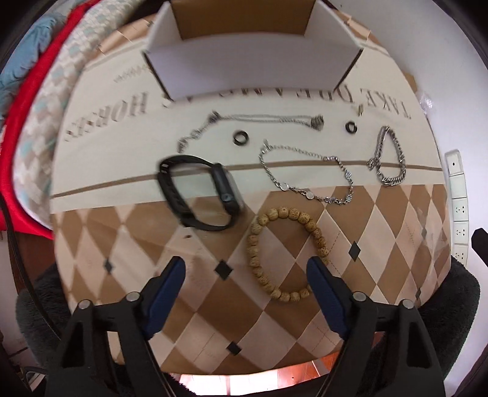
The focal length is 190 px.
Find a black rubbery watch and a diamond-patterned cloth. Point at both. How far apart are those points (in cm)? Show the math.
Black rubbery watch: pixel (229, 196), depth ≈ 12.3 cm
Diamond-patterned cloth: pixel (389, 240), depth ≈ 15.2 cm
Difference in the image plane ≈ 16.7 cm
Depth difference = 15.2 - 12.3 = 2.9 cm
Total distance = √(difference in the image plane² + depth difference²) = √(16.7² + 2.9²) = 16.9 cm
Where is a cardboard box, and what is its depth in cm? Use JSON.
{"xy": [206, 55], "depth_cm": 10.9}
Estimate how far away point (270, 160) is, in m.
0.15
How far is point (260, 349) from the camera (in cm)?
14.1
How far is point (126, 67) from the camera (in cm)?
16.4
